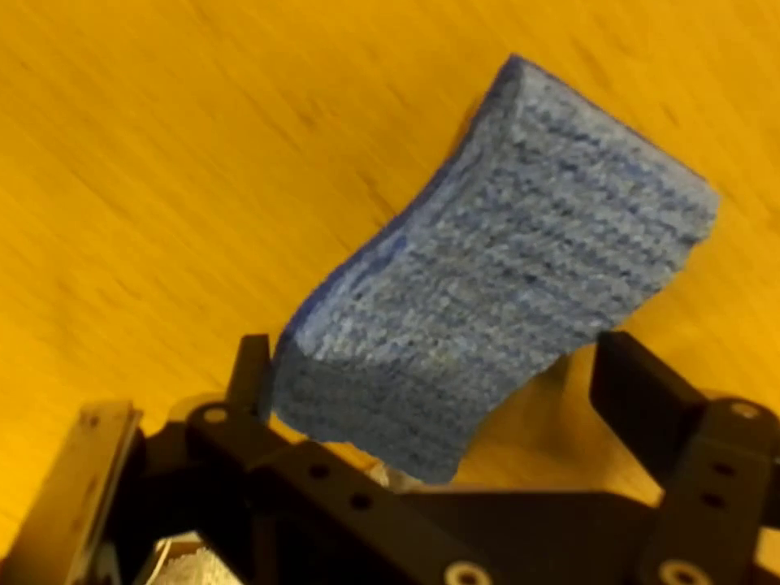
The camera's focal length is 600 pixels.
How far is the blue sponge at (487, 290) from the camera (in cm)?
14.5
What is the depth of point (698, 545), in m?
0.08
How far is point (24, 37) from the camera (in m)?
0.15
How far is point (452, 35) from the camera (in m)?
0.14
